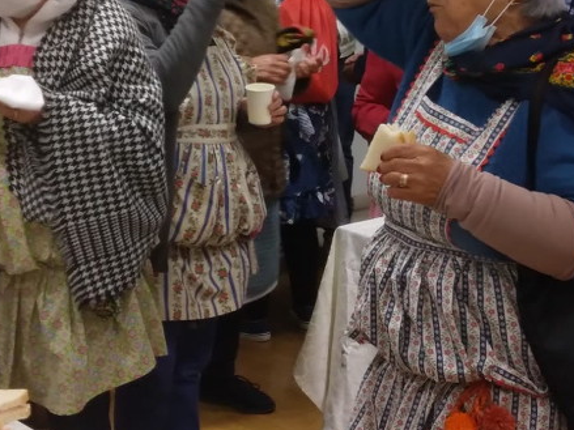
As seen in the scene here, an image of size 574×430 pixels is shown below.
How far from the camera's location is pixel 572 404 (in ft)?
5.24

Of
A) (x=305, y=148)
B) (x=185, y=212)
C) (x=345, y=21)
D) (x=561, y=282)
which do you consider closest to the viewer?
(x=561, y=282)

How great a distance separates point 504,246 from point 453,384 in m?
0.30

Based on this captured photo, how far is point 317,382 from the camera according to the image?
9.87 ft

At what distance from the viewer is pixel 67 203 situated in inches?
81.9

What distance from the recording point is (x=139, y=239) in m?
2.23

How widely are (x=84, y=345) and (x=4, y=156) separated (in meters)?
0.40

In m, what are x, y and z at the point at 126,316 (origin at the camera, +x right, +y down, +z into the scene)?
(-0.32, 0.20, 2.27)

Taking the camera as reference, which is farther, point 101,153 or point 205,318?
point 205,318

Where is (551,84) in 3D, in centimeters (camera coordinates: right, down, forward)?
(36, -18, 157)

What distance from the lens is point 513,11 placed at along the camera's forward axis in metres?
1.65

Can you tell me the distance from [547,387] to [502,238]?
28cm

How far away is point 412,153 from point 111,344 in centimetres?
98

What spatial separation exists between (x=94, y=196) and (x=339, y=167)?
7.28ft

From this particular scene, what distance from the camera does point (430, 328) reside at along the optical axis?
1684 millimetres

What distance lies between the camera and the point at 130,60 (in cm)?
216

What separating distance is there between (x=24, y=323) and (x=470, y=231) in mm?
1013

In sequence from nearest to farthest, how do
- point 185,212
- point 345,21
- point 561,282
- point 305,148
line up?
point 561,282 < point 345,21 < point 185,212 < point 305,148

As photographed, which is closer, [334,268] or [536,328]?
[536,328]

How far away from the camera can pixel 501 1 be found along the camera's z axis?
164 centimetres

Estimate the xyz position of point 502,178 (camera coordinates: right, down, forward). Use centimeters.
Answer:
(30, -5, 160)

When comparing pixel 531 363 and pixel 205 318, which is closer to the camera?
pixel 531 363

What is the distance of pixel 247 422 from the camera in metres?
3.72
